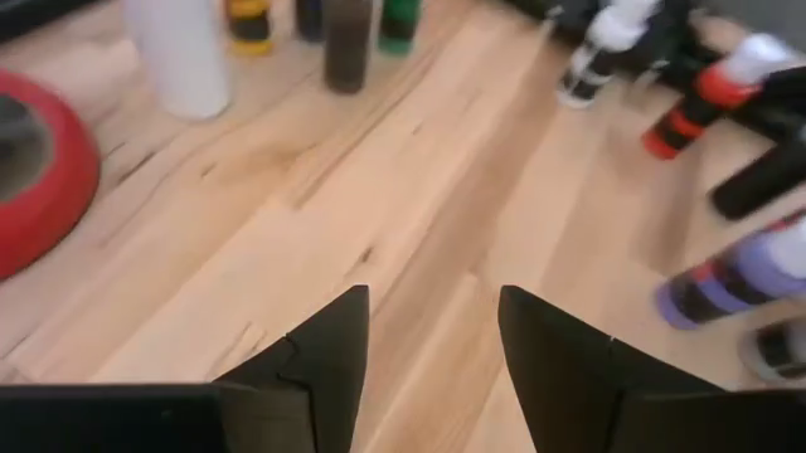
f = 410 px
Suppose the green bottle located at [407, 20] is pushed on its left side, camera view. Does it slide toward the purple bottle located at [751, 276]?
yes
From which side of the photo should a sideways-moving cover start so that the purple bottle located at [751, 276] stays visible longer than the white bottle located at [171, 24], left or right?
left
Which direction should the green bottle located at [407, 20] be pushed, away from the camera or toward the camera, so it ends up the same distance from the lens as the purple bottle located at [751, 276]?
toward the camera
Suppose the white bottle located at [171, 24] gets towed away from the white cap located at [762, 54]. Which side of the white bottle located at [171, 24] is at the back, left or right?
right
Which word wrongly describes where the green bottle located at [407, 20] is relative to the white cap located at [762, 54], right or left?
right
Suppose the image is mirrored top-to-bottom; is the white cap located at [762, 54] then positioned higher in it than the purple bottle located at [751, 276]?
no
